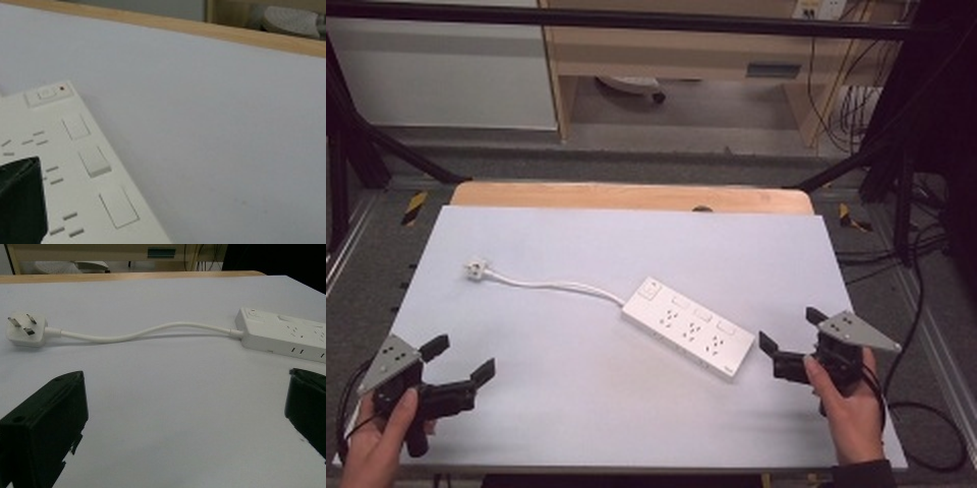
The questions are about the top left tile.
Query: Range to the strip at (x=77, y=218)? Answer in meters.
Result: about 0.187 meters
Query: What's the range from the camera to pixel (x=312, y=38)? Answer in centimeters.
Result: about 164.2 centimeters
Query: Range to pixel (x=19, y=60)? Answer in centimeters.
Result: about 41.3 centimeters
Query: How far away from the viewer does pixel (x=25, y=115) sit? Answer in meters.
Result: about 0.274 meters
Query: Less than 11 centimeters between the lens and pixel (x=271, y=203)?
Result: nope
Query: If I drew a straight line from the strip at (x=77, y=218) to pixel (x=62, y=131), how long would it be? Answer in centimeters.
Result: about 8.5 centimeters
